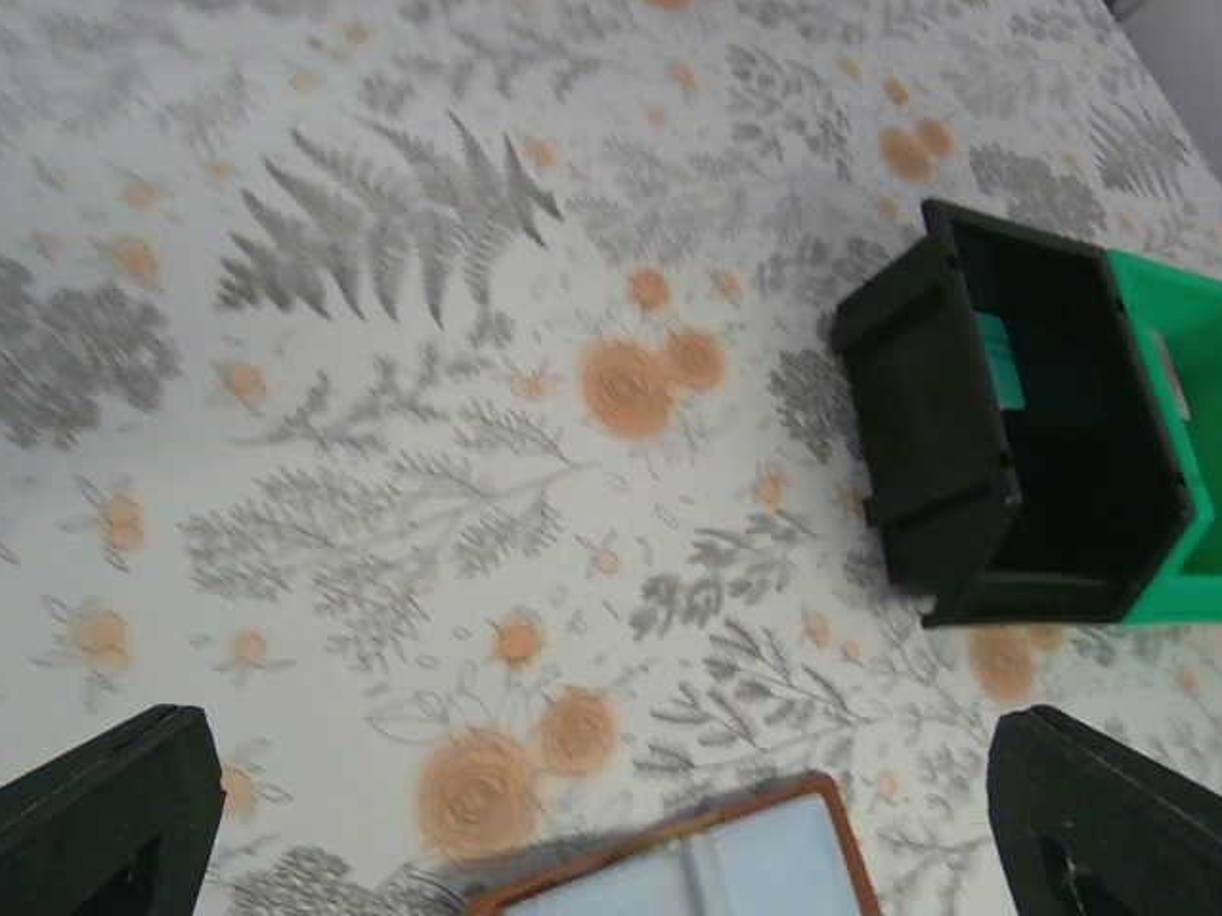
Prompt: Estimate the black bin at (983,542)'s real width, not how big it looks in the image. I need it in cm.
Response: Just about 13.3 centimeters.

